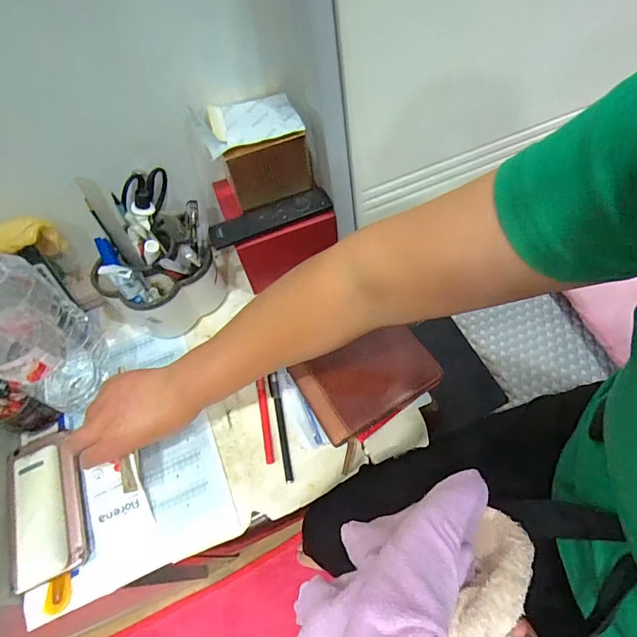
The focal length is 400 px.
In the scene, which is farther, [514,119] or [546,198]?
[514,119]

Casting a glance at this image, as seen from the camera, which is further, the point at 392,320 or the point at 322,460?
the point at 322,460

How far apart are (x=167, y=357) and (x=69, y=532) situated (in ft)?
0.705

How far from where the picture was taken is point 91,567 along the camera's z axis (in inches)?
16.28

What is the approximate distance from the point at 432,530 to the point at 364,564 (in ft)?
0.191

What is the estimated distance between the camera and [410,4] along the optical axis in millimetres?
377

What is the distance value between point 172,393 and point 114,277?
6.39 inches

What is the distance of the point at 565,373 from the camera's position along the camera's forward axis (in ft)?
1.903

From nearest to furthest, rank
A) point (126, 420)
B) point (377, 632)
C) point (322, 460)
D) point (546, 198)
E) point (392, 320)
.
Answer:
point (546, 198), point (377, 632), point (392, 320), point (126, 420), point (322, 460)

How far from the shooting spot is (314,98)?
439 mm

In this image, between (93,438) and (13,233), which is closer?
(93,438)

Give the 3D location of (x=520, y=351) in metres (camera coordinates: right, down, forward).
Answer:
(0.303, 0.050, 0.599)

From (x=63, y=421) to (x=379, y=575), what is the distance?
435mm

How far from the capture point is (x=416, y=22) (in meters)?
0.394

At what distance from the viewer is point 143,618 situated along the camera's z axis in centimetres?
87.5

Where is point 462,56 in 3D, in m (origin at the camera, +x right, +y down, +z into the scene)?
(0.160, -0.290, 0.443)

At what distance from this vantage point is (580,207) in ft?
0.642

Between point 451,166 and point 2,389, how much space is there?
1.910ft

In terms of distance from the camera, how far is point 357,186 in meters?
0.491

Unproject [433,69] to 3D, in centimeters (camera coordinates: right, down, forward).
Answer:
(12.7, -27.6, 44.3)

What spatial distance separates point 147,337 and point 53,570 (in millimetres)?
274

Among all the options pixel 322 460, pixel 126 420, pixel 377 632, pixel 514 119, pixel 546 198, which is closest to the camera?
pixel 546 198

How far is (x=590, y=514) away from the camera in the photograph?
30.6 cm
